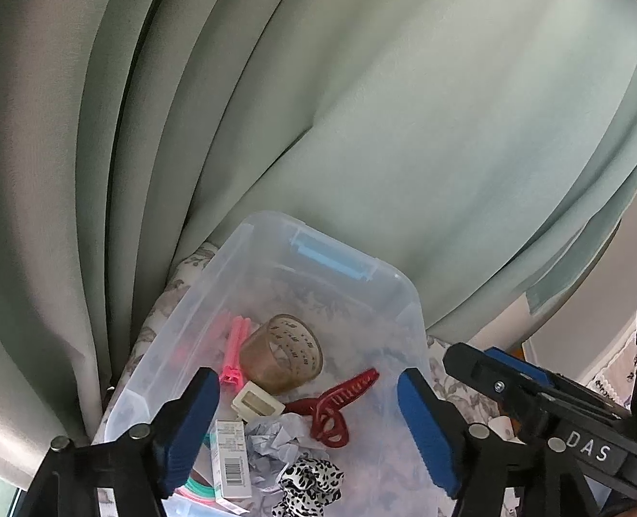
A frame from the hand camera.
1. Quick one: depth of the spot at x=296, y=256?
13.8 inches
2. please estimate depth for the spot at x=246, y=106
12.0 inches
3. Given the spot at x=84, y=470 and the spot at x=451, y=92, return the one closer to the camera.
the spot at x=84, y=470
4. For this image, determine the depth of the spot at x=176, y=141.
11.3 inches
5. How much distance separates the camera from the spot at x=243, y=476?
7.3 inches
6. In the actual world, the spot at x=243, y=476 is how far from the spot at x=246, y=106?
14.7 inches
